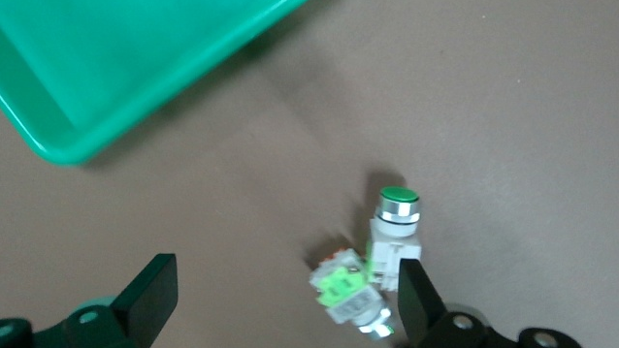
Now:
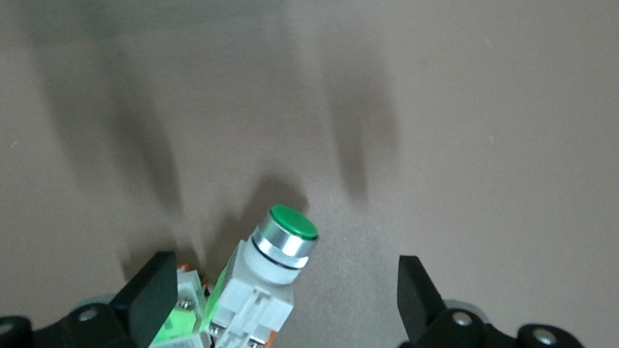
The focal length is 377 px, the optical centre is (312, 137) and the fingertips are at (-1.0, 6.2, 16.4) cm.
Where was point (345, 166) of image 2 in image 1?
[418, 144]
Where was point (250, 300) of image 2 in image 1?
[391, 251]
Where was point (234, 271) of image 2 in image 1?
[373, 238]
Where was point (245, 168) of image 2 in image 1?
[354, 172]
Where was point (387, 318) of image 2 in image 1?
[498, 236]
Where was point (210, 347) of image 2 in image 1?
[378, 290]
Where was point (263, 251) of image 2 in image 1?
[386, 219]
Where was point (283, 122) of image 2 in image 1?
[365, 133]
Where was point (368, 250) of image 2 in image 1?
[461, 194]
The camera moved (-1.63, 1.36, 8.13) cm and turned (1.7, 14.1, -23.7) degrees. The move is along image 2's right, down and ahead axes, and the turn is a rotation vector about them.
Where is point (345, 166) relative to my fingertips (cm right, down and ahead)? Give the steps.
Same point in image 1: (418, 144)
Lens distortion: small
Corrected for the turn = (418, 144) rotated by (-1.7, -14.1, 23.7) degrees = (312, 177)
Disparity in x = 312 − 345 = -33 px
Pixels from centre = 312 − 312 = 0 px
Depth = (focal length × move right − pixels from centre × move ahead) ÷ disparity = (377 × (-1.63) − 0 × 8.13) ÷ (-33) = (-614.51 − 0) ÷ (-33) = -614.51 ÷ (-33) = 18.6 cm
Right of the camera = (x − centre x) × depth ÷ focal length = (345 − 312) × 18.6 ÷ 377 = 1.6 cm
Down from the camera = (y − centre y) × depth ÷ focal length = (166 − 137) × 18.6 ÷ 377 = 1.4 cm
From the fingertips = (right, down, depth) − fingertips = (1.6, 1.4, 18.6) − (-1.0, 6.2, 16.4) = (2.6, -4.8, 2.2) cm
Between the fingers? no
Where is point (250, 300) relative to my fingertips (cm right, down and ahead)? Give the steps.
Same point in image 1: (391, 251)
Lens distortion: small
Corrected for the turn = (391, 251) rotated by (-1.7, -14.1, 23.7) degrees = (245, 266)
Disparity in y = 266 − 300 = -34 px
Pixels from centre = 266 − 137 = 129 px
Depth = (focal length × move down − pixels from centre × move ahead) ÷ disparity = (377 × 1.36 − 129 × 8.13) ÷ (-34) = (512.72 − 1048.77) ÷ (-34) = -536.05 ÷ (-34) = 15.8 cm
Right of the camera = (x − centre x) × depth ÷ focal length = (250 − 312) × 15.8 ÷ 377 = -2.6 cm
Down from the camera = (y − centre y) × depth ÷ focal length = (300 − 137) × 15.8 ÷ 377 = 6.8 cm
From the fingertips = (right, down, depth) − fingertips = (-2.6, 6.8, 15.8) − (-1.0, 6.2, 16.4) = (-1.6, 0.6, -0.6) cm
Between the fingers? yes
